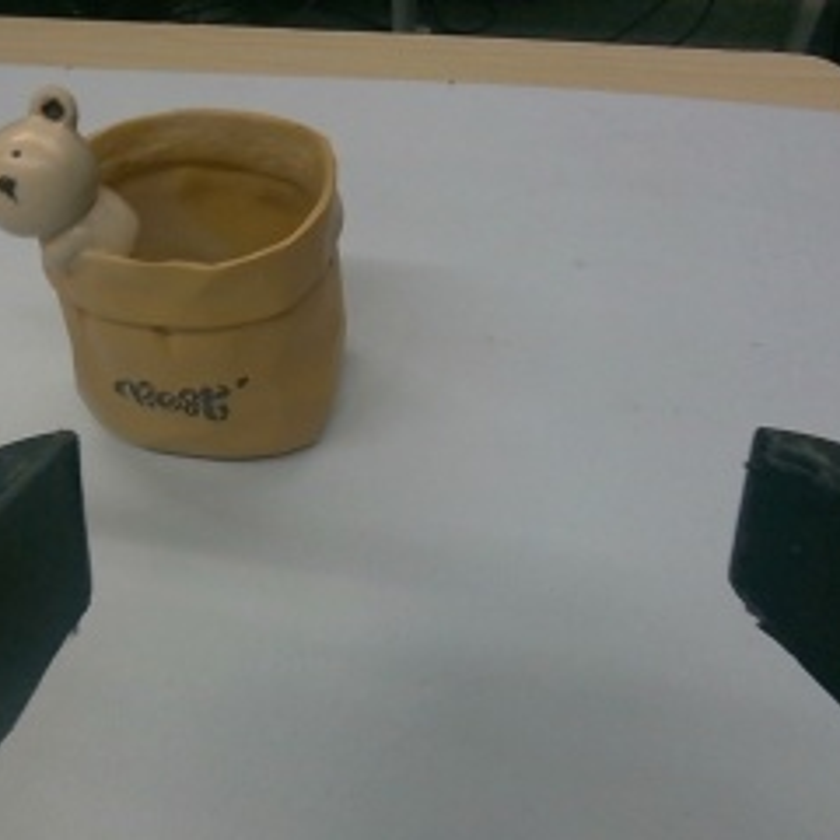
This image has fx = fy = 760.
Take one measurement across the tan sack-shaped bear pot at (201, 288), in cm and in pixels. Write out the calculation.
Physical span ~ 9.2 cm
Edges: (126, 436), (167, 113)
Span in the image = sqrt((167 - 126)**2 + (436 - 113)**2) = 326 px
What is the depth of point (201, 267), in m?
0.173
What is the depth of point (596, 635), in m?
0.190
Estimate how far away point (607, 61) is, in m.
0.399
